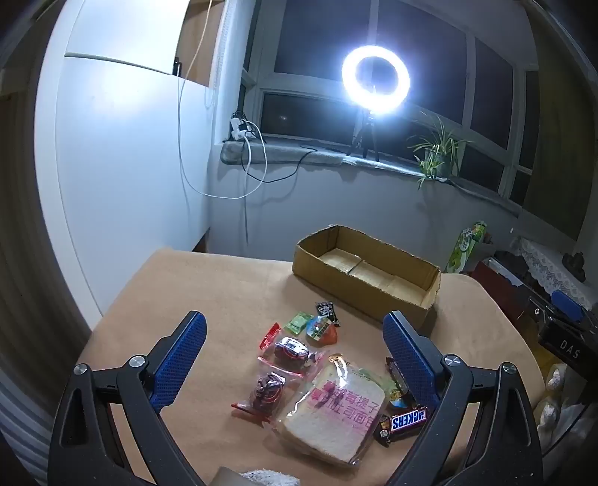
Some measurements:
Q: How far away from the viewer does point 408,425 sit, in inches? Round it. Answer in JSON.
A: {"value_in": 7}
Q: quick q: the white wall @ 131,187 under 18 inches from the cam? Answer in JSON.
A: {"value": true}
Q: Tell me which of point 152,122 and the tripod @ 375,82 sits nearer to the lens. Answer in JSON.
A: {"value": "point 152,122"}
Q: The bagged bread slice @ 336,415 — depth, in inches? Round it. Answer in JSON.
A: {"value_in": 7}
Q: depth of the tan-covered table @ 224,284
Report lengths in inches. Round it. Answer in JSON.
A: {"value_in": 15}
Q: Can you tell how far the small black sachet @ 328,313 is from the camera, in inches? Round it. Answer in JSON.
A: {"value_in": 14}
